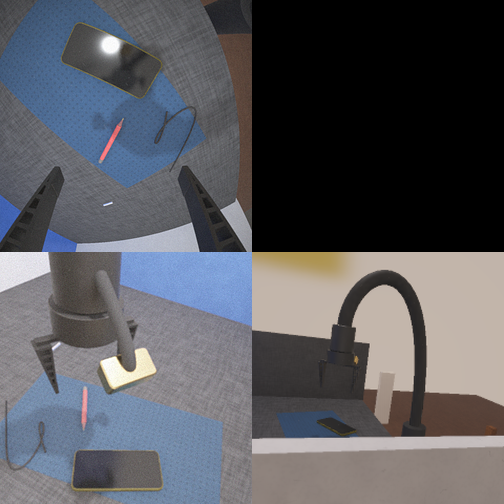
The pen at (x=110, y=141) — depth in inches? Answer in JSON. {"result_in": 10.8}
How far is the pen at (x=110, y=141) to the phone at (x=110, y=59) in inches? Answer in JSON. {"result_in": 5.7}
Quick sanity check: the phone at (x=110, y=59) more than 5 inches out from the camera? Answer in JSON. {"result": true}
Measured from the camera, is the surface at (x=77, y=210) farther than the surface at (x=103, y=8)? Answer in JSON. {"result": true}
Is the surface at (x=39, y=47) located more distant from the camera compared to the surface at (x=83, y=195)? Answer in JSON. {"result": false}
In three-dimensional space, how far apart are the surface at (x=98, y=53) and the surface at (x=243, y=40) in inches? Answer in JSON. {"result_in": 60.3}
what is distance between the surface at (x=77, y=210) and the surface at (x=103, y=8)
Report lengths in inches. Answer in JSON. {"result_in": 21.3}
